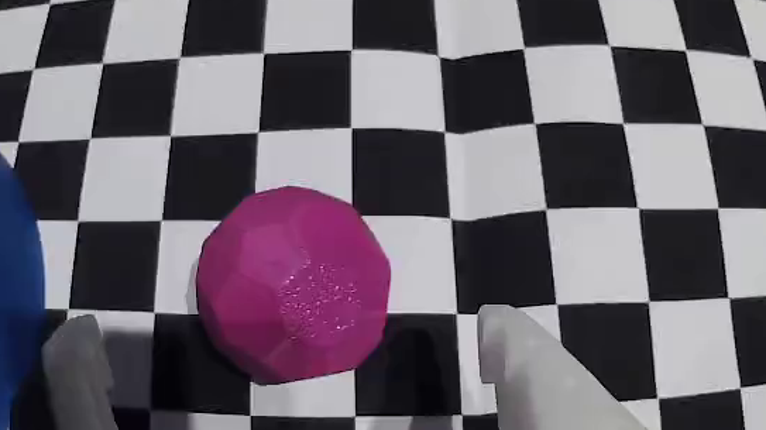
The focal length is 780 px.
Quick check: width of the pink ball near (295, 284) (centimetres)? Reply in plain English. The physical width of the pink ball near (295, 284) comes out to 3.2 centimetres.
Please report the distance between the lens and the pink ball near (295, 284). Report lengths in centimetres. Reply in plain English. The range from the camera to the pink ball near (295, 284) is 11.7 centimetres.
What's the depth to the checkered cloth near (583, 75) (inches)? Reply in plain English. From the viewpoint of this photo, the checkered cloth near (583, 75) is 6.6 inches away.
